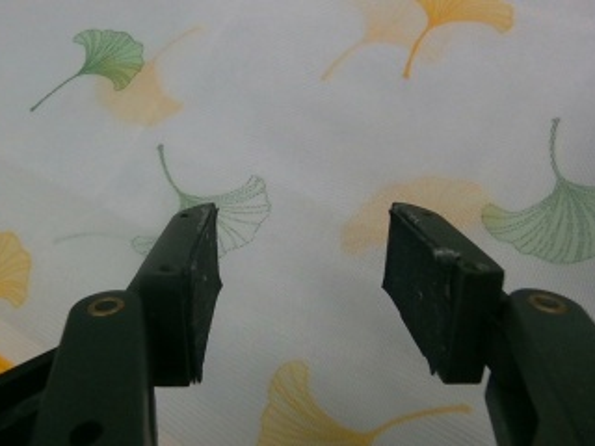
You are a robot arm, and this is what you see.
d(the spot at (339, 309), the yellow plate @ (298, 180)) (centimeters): not in view
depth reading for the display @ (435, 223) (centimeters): not in view
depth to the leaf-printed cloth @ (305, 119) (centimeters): 16.9
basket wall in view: no
